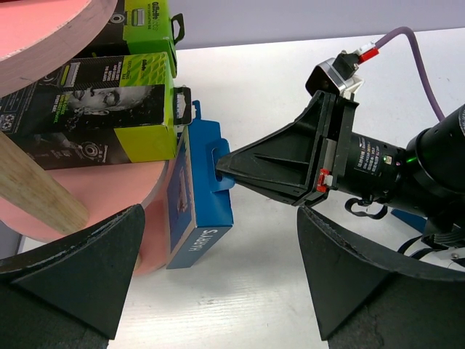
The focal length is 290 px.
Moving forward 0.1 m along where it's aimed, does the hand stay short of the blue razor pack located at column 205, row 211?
Nope.
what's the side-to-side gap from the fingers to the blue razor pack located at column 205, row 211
My estimate is 0.6 in to the left.
